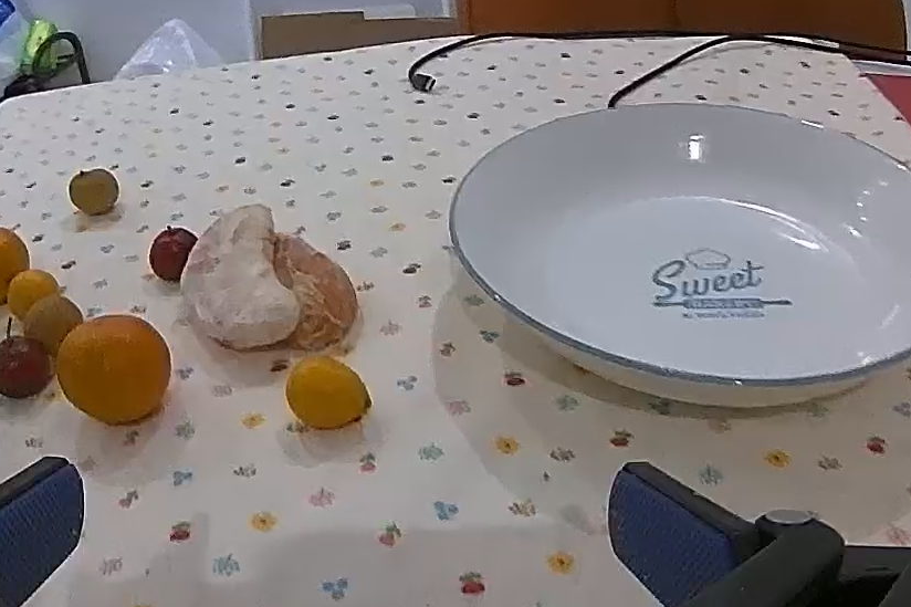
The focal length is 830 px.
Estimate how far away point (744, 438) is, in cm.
24.3
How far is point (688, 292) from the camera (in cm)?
30.6
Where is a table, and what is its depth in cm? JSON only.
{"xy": [429, 567], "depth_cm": 22.3}
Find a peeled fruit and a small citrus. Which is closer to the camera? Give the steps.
Peeled fruit: at (258, 280), depth ≈ 32.9 cm
Small citrus: at (326, 393), depth ≈ 27.0 cm
Depths: 27.0 < 32.9
Answer: small citrus
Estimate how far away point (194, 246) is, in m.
0.379
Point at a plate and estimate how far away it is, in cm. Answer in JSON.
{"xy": [797, 322], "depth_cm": 27.9}
